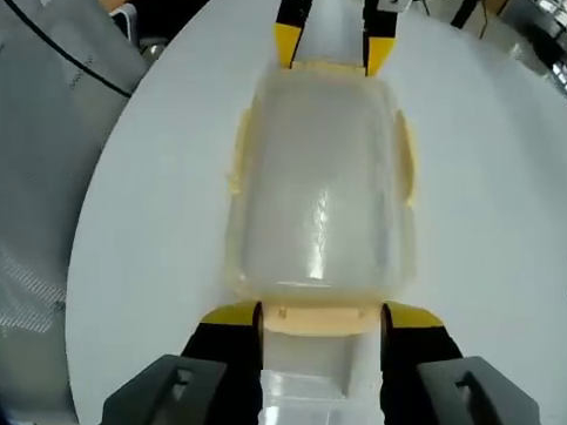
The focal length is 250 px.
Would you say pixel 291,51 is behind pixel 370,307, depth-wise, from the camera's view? Yes
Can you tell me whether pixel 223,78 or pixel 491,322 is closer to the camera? That would be pixel 491,322.
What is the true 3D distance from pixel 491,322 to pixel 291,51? I get 294 millimeters.
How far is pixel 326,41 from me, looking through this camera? I'd say 250 millimeters.
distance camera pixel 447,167 199 millimeters.
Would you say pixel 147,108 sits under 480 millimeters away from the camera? Yes
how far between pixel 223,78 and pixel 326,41 Somewhere around 137 millimeters.
